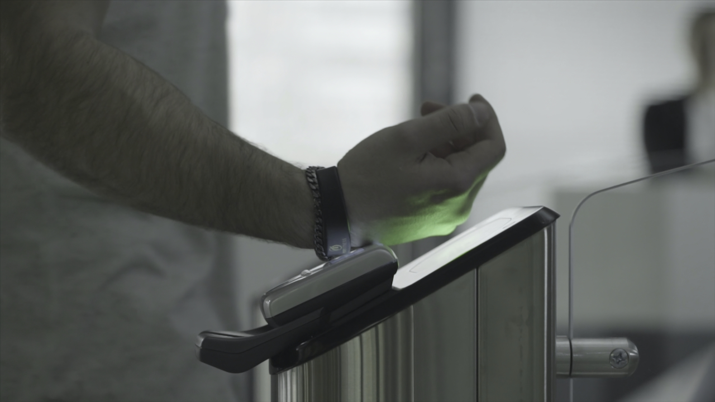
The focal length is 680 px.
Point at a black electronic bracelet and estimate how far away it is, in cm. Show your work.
Location: (329, 213)
Edge pixels: (322, 167), (334, 257)
Apparent size = √((334 − 322)² + (257 − 167)²) = 91 px
Physical size ≈ 6.3 cm
Depth = focal length × physical size / apparent size = 680 × 6.3 / 91 = 47.1 cm
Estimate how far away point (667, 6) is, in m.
0.543
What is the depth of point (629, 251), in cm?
53.2
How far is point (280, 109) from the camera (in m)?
0.611
